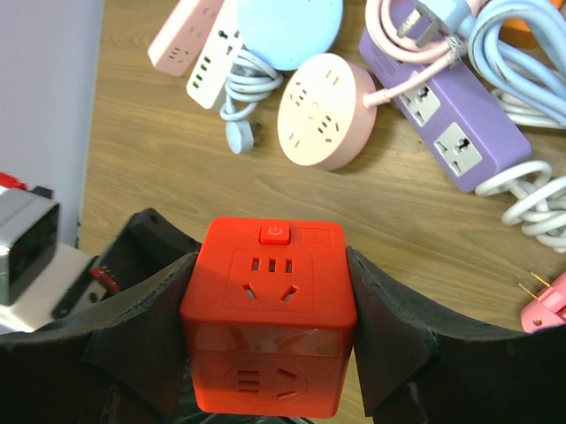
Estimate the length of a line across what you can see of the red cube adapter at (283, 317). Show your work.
Real size ≈ 5.6 cm
Opposite edges: (180, 313), (356, 321)
Size in pixels = √((356 − 180)² + (321 − 313)²) = 176 px
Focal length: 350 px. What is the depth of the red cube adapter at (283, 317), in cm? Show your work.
Depth = focal length × real size ÷ size in pixels = 350 × 5.6 ÷ 176 = 11.1 cm
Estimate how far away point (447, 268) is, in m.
0.303
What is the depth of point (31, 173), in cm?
57.2
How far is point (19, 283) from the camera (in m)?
0.168
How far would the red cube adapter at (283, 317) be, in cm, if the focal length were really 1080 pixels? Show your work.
Depth = focal length × real size ÷ size in pixels = 1080 × 5.6 ÷ 176 = 34.4 cm
